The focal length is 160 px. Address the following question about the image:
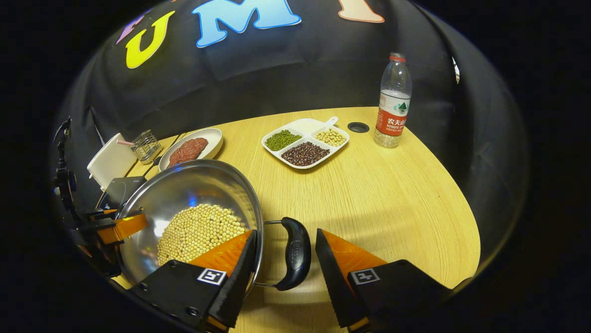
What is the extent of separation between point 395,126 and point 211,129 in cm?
47.7

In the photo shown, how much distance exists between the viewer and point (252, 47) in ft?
1.122

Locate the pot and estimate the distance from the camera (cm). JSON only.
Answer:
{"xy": [193, 187], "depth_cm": 21.2}

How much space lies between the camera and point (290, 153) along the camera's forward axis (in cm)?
30.7

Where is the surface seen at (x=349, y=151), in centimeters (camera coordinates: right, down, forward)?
(10.9, -3.4, 30.6)

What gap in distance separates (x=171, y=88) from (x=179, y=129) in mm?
207

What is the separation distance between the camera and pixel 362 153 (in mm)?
297

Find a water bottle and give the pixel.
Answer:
[391, 103]

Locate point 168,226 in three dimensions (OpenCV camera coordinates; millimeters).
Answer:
(-206, 112, 183)

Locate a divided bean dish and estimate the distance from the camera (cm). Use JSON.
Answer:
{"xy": [305, 142], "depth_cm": 33.5}

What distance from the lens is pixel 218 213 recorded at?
0.199 metres

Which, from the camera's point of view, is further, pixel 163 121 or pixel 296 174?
pixel 163 121

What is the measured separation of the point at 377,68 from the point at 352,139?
33.5cm

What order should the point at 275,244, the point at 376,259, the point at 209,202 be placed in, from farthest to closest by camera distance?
the point at 209,202, the point at 275,244, the point at 376,259

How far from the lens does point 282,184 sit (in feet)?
0.865

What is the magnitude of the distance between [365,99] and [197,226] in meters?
0.604

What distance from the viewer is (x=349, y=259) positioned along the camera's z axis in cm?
8.7

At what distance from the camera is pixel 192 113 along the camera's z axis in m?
0.486

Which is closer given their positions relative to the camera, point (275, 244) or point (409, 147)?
point (275, 244)

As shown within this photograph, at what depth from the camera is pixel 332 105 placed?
496 millimetres
